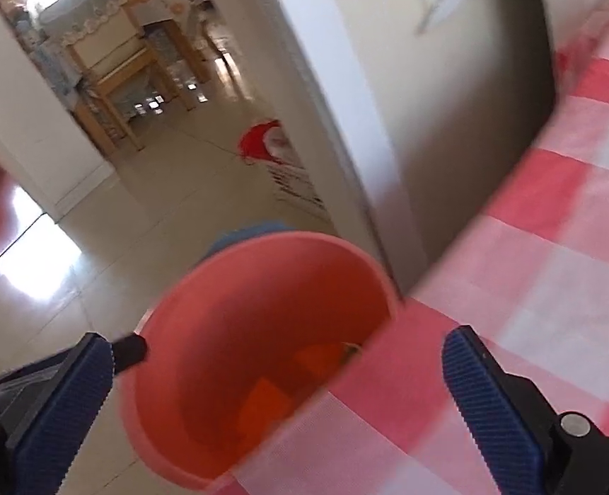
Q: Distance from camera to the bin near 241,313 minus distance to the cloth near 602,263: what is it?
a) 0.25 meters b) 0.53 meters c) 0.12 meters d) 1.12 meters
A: a)
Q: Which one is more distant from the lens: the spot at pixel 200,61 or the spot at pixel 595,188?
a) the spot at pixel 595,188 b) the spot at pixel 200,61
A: b)
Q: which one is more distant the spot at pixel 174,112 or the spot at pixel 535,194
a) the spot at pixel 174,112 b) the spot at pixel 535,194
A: a)
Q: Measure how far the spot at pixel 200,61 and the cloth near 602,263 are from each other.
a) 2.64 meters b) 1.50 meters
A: a)
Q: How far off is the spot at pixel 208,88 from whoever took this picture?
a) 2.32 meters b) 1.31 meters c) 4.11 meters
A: a)
